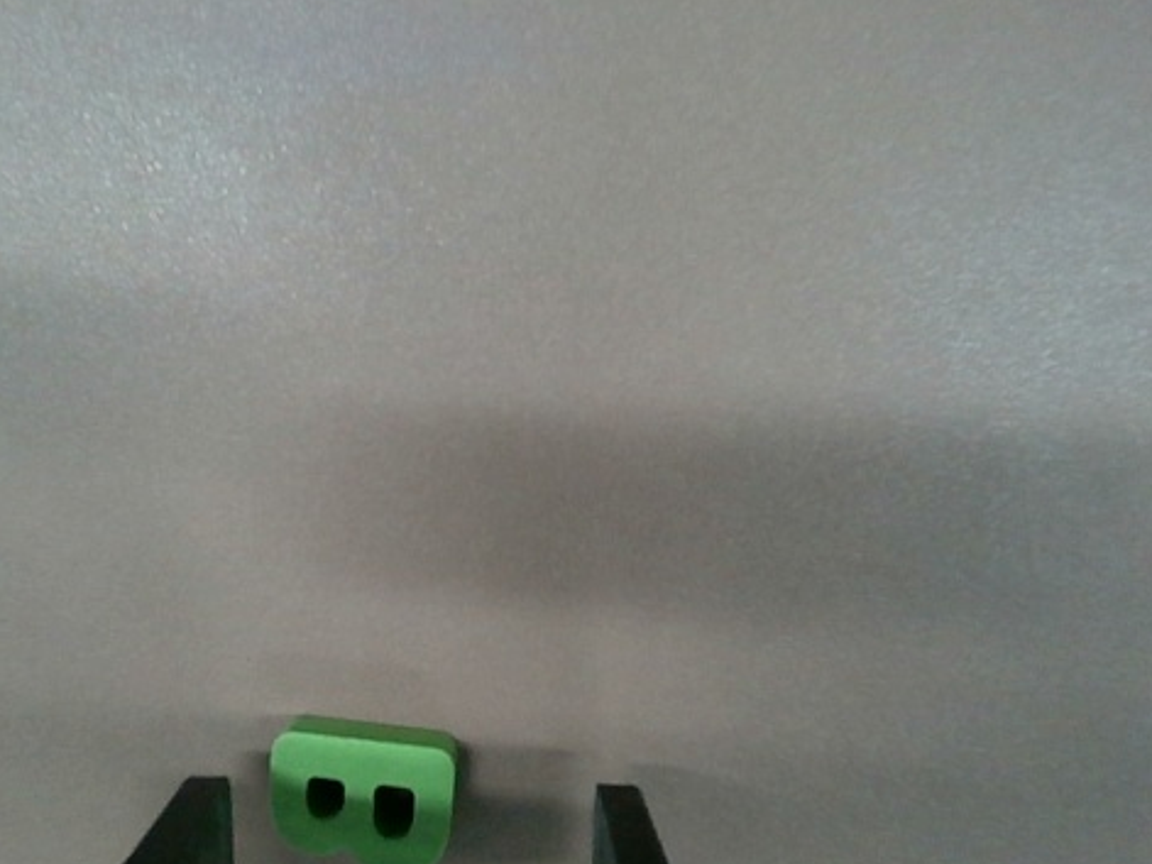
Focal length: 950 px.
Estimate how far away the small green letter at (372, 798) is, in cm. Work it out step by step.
Real span: about 3.1 cm
Edges: (272, 786), (452, 809)
Apparent span = sqrt((452 - 272)^2 + (809 - 786)^2) = 181 px
Distance = focal length * real span / apparent span = 950 * 3.1 / 181 = 16.3 cm
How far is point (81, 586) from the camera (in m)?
0.16
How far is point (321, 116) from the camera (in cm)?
14.8
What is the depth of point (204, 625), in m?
0.16
